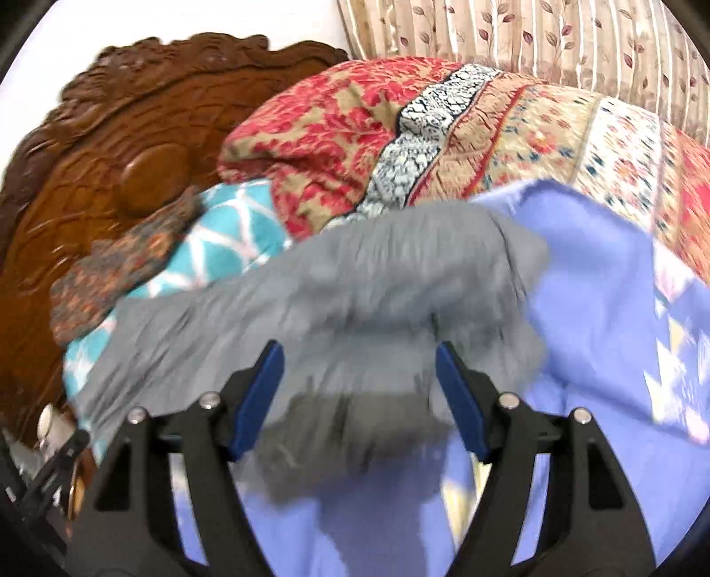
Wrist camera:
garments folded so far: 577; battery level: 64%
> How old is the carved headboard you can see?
I can't tell its age from the picture.
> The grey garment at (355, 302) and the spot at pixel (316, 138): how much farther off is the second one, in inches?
8.6
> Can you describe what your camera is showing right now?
A grey piece of cloth is bunched up in front of my gripper's two open fingers, with patterned fabrics, a carved wooden headboard and a leaf-print curtain behind it.
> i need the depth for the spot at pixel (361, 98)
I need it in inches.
16.5
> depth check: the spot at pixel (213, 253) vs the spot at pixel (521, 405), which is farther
spot at pixel (213, 253)
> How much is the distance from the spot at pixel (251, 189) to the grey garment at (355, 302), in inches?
14.5
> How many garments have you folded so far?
I have folded 577 garments so far.
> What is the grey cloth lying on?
It is lying on a bed with a blue sheet.
